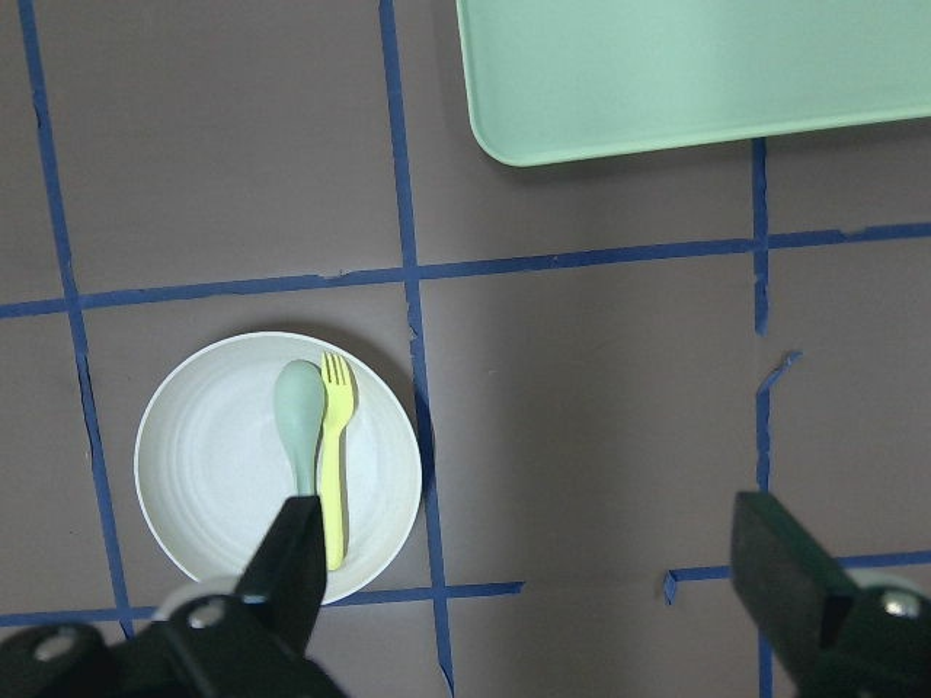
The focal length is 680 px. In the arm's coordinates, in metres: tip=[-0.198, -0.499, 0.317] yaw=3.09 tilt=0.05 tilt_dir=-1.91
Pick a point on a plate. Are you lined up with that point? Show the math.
Plate: pixel (204, 466)
Going straight down, the gripper lands at: (498, 331)
Error right in the picture ≈ -0.214 m
Error up in the picture ≈ -0.094 m
Picture right, in the arm's axes = (cos(yaw), sin(yaw)) = (cos(3.09), sin(3.09)) = (-0.999, 0.052)
Picture up, in the arm's axes = (-sin(yaw), cos(yaw)) = (-0.052, -0.999)
Move = error right × picture right + error up × picture up = -0.214 × (-0.999, 0.052) + (-0.094) × (-0.052, -0.999) = (0.219, 0.083) m
Target = tip + move = (-0.198, -0.499) + (0.219, 0.083) = (0.021, -0.416) m
Length of the move = √(0.219² + 0.083²) = 0.234 m
Lined up (within 0.02 m)? 0.234 ≥ 0.02, so no
